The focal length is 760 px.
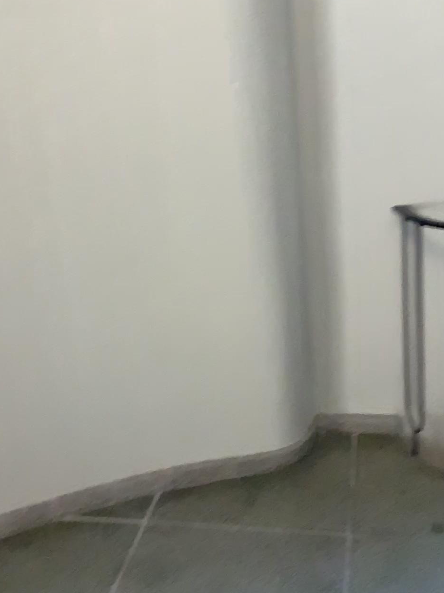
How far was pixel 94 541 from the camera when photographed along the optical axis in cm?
251

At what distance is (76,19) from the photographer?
7.32 feet

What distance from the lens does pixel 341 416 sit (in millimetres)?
3036

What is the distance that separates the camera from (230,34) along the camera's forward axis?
7.76ft

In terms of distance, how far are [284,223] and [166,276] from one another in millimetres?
471

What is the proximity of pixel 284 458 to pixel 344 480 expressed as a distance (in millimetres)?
248

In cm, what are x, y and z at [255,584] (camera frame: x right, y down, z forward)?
(10, 84, 225)

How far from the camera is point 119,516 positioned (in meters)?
2.64

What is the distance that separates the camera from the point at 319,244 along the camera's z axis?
9.35ft

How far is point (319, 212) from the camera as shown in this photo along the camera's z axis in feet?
9.21

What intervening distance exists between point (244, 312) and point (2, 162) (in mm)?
946

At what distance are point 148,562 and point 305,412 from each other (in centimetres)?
94

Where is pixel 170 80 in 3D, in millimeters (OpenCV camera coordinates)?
(-162, -672, 2351)

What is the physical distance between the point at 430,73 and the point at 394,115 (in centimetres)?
18

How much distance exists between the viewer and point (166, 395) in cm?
269

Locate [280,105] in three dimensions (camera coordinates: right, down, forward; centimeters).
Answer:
(19, -63, 252)

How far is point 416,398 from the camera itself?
9.71ft

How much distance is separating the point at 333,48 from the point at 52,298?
4.19 ft
